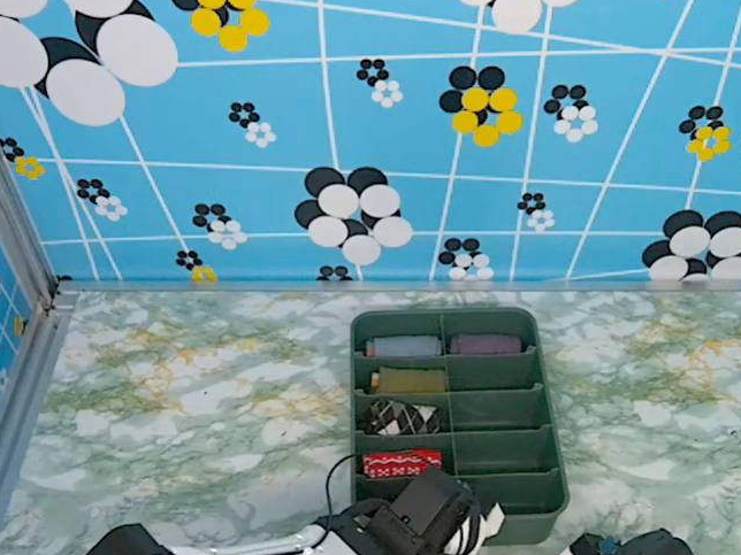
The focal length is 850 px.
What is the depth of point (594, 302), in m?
1.208
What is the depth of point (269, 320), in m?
1.189
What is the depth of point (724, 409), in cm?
109.0
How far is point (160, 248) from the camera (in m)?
1.222
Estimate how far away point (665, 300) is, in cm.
121.5
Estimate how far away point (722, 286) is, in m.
1.259
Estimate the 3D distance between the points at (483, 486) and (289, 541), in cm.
39.2
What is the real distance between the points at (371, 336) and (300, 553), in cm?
50.2
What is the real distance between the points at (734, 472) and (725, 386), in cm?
13.4
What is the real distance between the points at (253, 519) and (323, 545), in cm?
37.5
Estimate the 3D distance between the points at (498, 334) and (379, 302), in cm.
21.1
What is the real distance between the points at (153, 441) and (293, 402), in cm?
18.2
